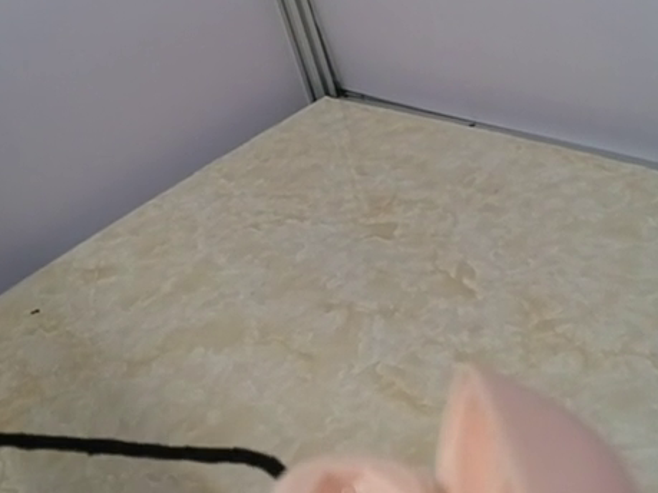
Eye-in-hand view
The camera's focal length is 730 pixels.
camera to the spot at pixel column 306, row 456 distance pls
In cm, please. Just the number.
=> 47.0
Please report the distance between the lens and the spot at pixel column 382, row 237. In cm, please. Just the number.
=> 66.4
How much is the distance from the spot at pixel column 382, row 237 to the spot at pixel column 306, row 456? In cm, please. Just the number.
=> 25.1
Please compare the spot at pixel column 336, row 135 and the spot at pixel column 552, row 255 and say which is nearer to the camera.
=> spot at pixel column 552, row 255
